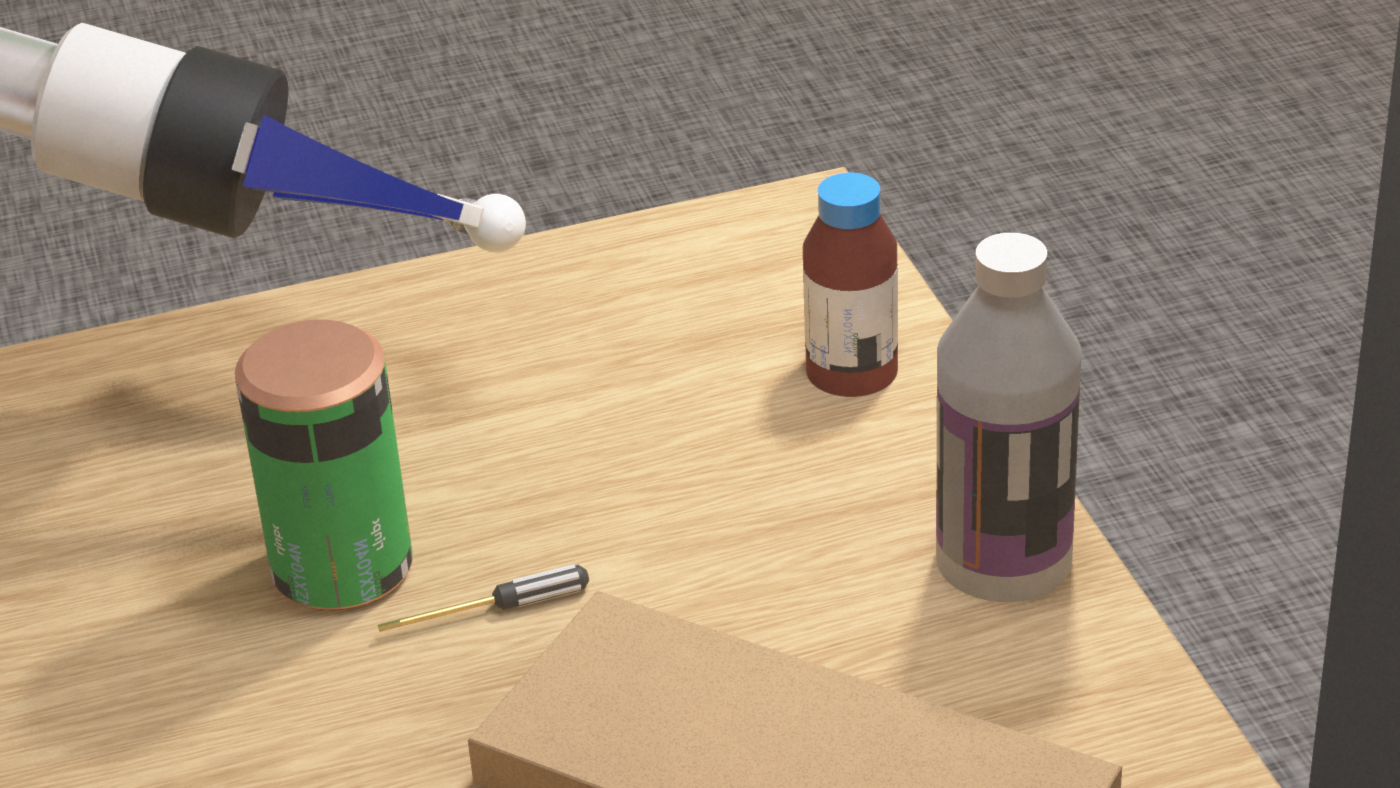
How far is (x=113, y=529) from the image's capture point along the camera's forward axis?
4.333 ft

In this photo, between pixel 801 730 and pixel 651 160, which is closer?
pixel 801 730

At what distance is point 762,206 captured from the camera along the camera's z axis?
4.991 ft

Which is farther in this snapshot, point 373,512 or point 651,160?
point 651,160

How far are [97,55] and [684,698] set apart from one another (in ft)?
1.347

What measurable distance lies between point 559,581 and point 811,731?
16.4cm

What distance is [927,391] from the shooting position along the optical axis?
4.522 feet

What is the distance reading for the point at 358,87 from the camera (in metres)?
2.906

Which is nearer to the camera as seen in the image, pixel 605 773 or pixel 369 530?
pixel 605 773

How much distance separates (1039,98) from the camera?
9.262 ft

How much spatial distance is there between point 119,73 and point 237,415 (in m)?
0.197

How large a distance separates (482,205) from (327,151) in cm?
7.6

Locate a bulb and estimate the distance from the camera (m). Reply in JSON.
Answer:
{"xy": [495, 223], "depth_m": 1.286}

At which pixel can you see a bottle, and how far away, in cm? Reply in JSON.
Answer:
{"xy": [1007, 430], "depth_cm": 119.0}

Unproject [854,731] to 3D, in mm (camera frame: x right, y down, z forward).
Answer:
(64, 140, 1148)

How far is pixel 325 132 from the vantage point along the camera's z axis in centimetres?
283.5

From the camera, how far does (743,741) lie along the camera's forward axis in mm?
1146

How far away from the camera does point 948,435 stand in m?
1.212

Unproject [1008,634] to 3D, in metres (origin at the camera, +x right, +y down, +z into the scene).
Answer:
(0.137, 0.107, 1.231)
